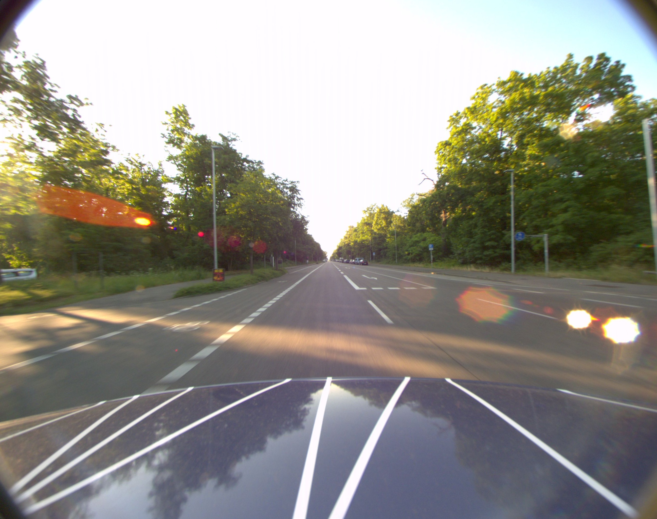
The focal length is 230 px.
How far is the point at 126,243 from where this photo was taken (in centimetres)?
2342

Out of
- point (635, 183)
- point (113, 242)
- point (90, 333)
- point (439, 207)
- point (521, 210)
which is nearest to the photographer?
point (90, 333)

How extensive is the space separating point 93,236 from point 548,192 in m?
36.9

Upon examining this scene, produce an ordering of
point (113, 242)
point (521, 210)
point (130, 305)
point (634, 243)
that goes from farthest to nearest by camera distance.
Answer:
1. point (113, 242)
2. point (521, 210)
3. point (634, 243)
4. point (130, 305)

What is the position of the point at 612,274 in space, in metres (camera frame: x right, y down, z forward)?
(15.13, 0.65, 12.34)

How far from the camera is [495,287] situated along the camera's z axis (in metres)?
13.0

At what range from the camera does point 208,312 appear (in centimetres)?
815

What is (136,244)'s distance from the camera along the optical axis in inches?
895

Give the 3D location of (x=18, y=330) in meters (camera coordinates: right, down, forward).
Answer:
(-9.04, 1.99, 6.70)

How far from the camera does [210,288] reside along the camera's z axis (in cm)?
1258

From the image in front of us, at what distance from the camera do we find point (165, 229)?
33.3m

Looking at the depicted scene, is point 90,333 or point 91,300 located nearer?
point 90,333

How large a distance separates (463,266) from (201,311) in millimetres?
28806

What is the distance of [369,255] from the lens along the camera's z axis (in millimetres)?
77100

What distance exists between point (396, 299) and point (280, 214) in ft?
38.8

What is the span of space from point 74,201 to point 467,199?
4152cm

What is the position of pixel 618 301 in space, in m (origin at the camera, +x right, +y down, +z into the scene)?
(10.61, 1.47, 8.49)

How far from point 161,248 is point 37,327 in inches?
1115

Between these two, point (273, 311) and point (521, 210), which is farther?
point (521, 210)

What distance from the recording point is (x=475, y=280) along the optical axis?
17721 mm

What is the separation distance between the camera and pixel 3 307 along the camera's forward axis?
9.32 m

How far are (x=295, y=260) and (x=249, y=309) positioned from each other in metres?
68.7

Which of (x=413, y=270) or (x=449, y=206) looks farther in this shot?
(x=413, y=270)
